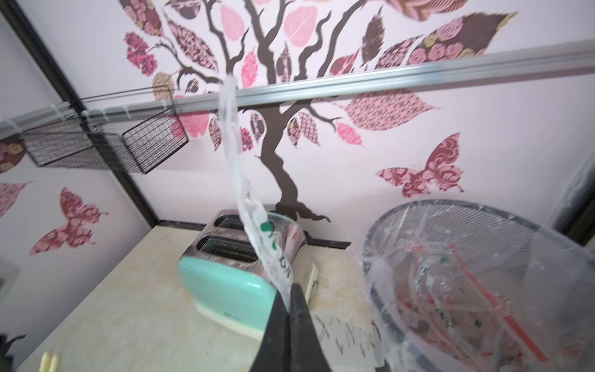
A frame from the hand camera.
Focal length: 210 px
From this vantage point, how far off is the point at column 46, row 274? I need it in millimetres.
That's 576 mm.
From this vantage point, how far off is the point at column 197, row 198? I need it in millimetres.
That's 734 mm.
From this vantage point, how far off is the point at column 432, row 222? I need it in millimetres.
That's 324 mm.
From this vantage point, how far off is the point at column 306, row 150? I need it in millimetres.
That's 529 mm.
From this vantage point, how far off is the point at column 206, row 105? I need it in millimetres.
That's 486 mm.
